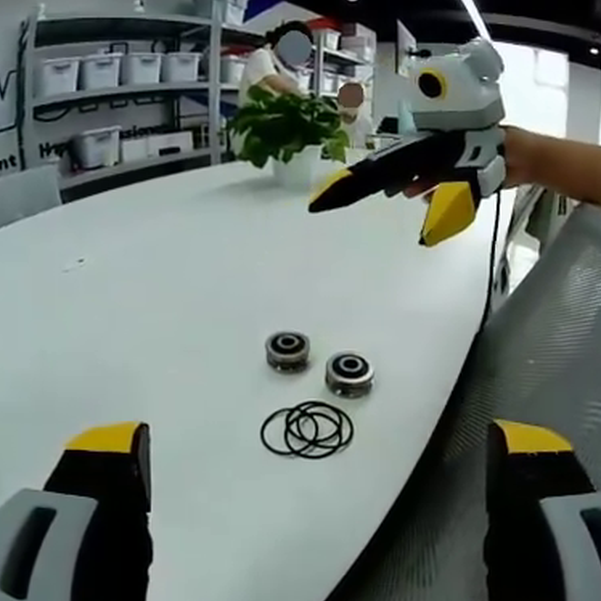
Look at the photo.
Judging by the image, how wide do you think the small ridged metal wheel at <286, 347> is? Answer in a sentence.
The real width of the small ridged metal wheel at <286, 347> is roughly 3.9 centimeters.
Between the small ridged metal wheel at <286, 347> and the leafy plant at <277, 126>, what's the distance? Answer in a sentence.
The Euclidean distance from the small ridged metal wheel at <286, 347> to the leafy plant at <277, 126> measures 73.9 centimeters.
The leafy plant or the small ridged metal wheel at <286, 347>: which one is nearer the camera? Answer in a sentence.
For the leafy plant versus the small ridged metal wheel at <286, 347>, closer to the camera is the small ridged metal wheel.
